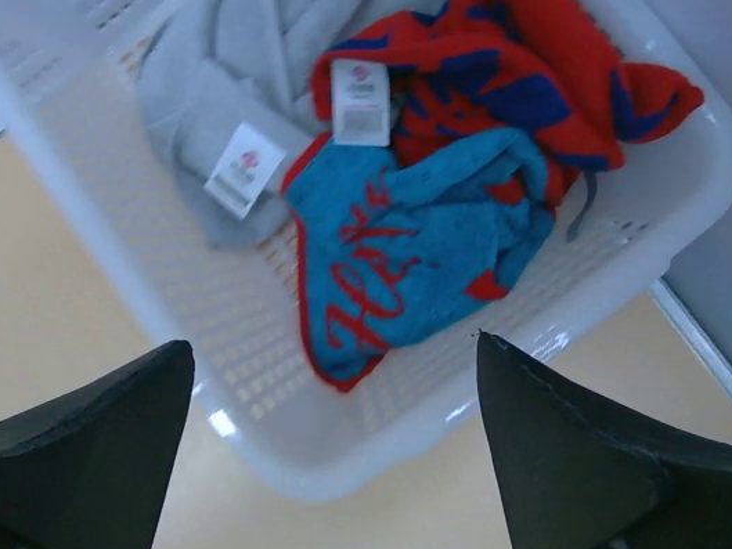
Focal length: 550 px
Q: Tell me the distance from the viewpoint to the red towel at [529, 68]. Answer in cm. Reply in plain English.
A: The camera's distance to the red towel at [529, 68] comes out to 25.8 centimetres.
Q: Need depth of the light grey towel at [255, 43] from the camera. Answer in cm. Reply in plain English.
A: From the lens, the light grey towel at [255, 43] is about 31.2 centimetres away.
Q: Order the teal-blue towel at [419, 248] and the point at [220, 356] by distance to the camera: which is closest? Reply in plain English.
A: Weighing the teal-blue towel at [419, 248] against the point at [220, 356] for camera distance, the nearer is the point at [220, 356].
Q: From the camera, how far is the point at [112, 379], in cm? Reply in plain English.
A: Along the camera's viewing axis, the point at [112, 379] is 11.0 centimetres out.
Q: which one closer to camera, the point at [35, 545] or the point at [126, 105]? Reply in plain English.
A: The nearer to the camera, of the point at [35, 545] and the point at [126, 105], is the point at [35, 545].
